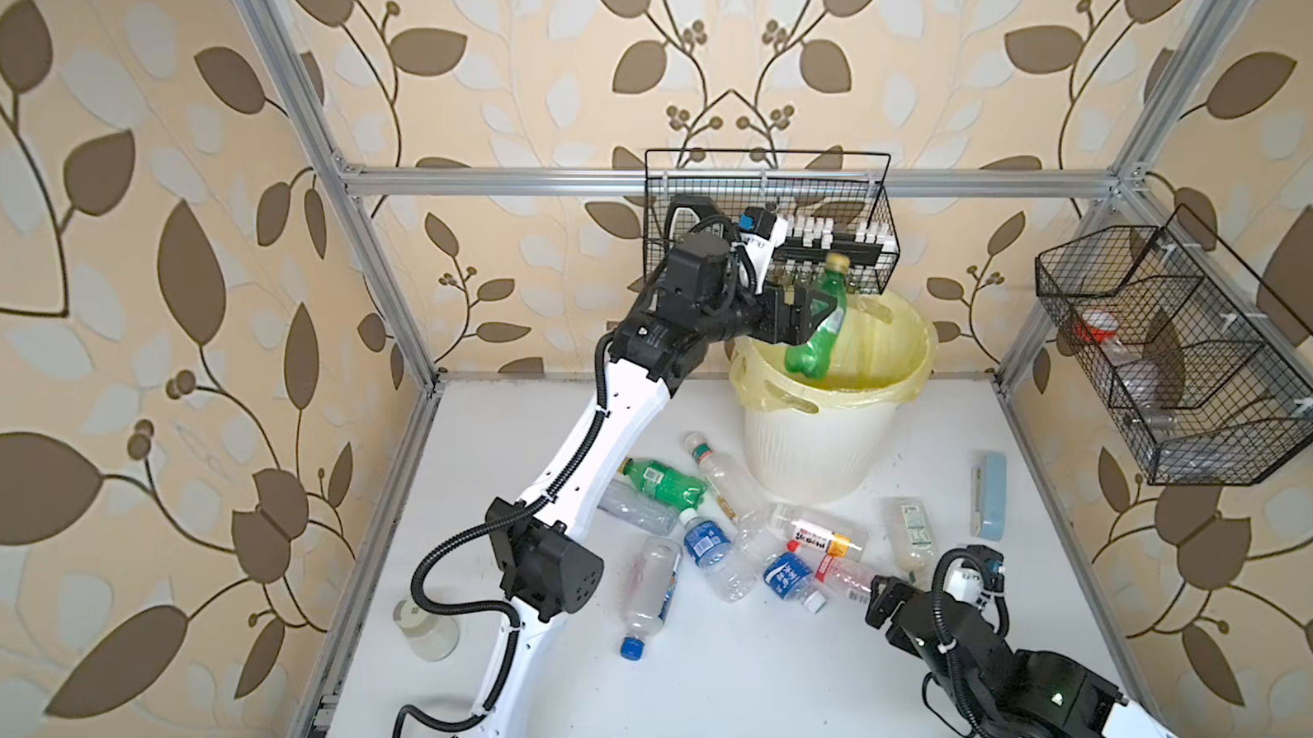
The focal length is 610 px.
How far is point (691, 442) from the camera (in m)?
1.08
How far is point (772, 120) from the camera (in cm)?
87.4
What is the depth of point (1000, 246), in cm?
103.3
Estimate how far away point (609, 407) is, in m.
0.59
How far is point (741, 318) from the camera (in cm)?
68.7
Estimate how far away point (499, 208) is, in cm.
98.3
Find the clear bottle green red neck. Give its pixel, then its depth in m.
(726, 482), 1.026 m
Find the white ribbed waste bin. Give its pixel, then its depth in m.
(821, 449), 0.916 m
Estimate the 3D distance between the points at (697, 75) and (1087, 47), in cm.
51.4
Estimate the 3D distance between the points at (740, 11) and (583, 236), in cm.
40.1
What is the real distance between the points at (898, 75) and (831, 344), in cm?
38.4
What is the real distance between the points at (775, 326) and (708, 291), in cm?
10.3
